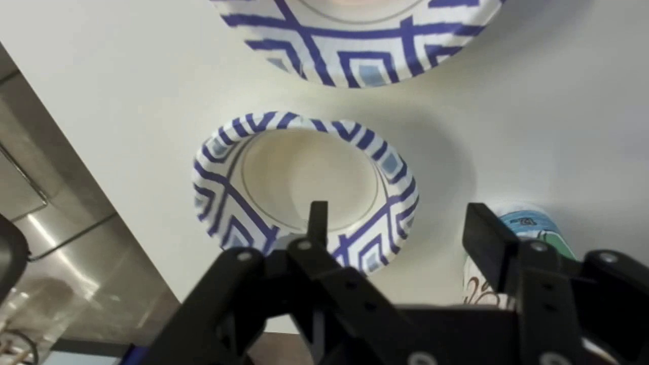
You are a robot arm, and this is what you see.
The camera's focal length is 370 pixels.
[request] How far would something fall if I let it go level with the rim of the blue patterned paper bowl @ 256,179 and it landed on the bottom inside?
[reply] About 4.9 cm.
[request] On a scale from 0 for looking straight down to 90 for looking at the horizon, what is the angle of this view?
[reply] About 39°.
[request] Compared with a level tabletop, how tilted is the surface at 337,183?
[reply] About 1°.
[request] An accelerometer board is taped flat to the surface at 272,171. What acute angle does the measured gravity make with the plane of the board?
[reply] About 67°.
